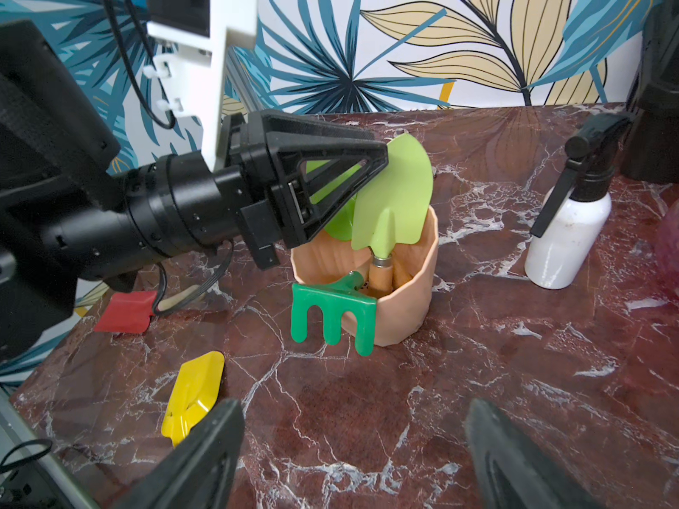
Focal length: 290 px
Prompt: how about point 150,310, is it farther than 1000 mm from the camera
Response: Nope

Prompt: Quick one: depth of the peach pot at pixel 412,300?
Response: 238 mm

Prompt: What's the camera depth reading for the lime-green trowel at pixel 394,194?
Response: 243 mm

